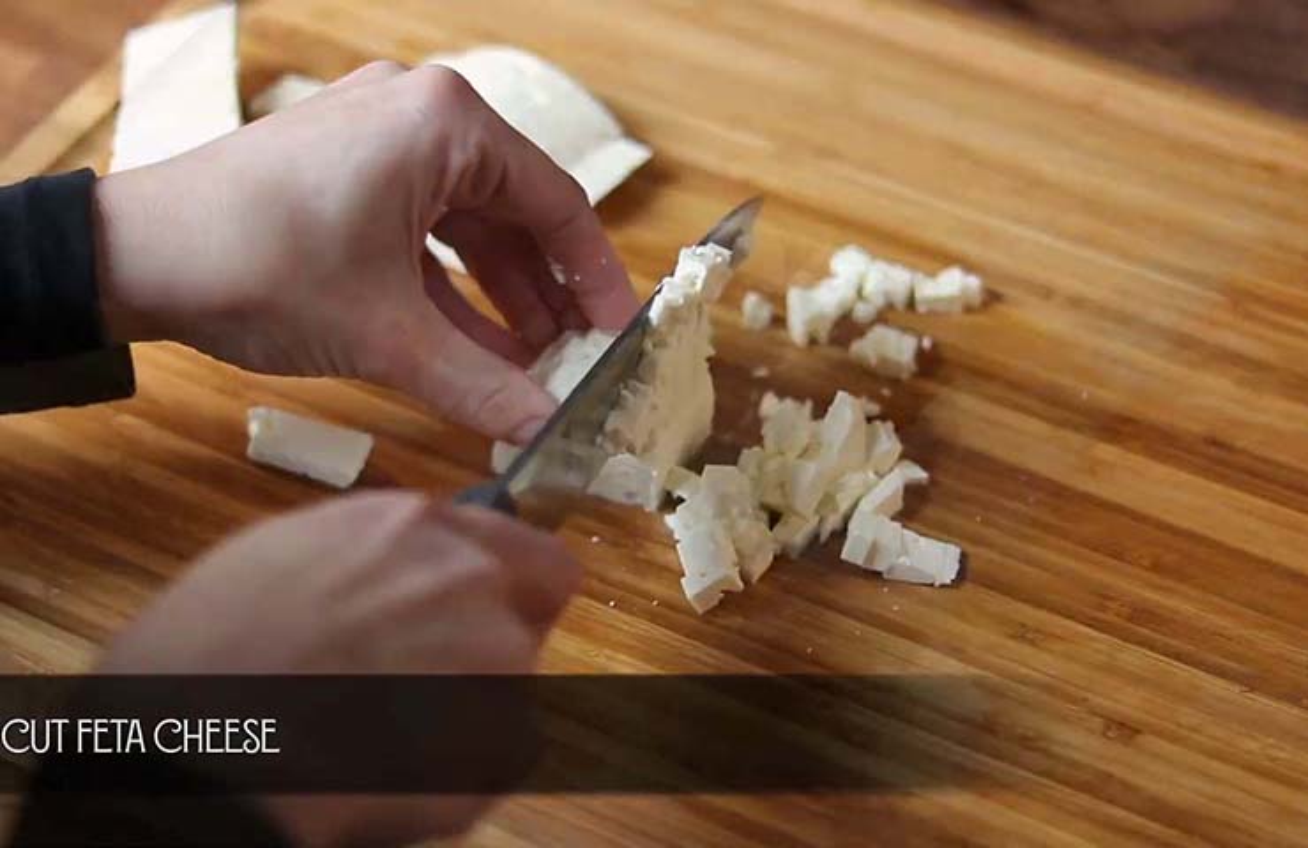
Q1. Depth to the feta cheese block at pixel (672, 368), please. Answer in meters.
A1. 0.702 m

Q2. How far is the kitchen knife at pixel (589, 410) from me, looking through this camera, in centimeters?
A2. 67.6 cm

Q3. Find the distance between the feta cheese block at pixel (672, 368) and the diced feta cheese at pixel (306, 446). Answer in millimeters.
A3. 104 mm

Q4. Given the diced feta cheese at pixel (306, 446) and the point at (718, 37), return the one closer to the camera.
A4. the diced feta cheese at pixel (306, 446)

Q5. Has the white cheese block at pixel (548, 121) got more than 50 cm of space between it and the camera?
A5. yes

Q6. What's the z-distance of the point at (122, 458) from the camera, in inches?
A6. 28.6 in

